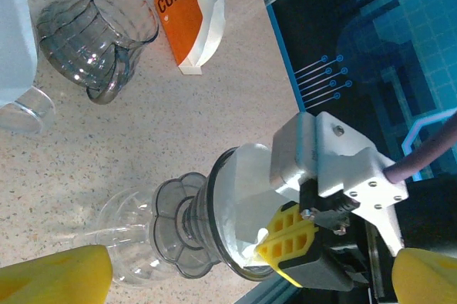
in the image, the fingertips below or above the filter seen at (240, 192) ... below
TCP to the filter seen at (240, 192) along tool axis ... 0.110 m
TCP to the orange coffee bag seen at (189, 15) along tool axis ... 0.417 m
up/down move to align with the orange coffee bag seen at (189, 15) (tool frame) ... up by 0.054 m
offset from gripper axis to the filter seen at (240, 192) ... left by 0.007 m, down by 0.049 m
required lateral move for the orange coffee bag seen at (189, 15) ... left
